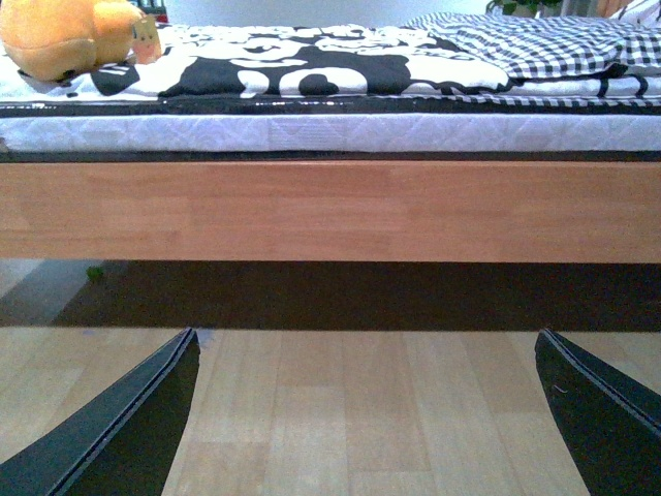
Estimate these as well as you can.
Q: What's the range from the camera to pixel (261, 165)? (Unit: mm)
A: around 638 mm
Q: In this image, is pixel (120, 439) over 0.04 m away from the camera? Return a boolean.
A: true
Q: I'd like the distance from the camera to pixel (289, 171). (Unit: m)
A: around 0.64 m
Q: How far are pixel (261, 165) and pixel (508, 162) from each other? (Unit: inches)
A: around 15 in
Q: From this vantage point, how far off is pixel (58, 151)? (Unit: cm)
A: around 64 cm
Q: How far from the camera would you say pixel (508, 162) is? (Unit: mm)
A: around 642 mm
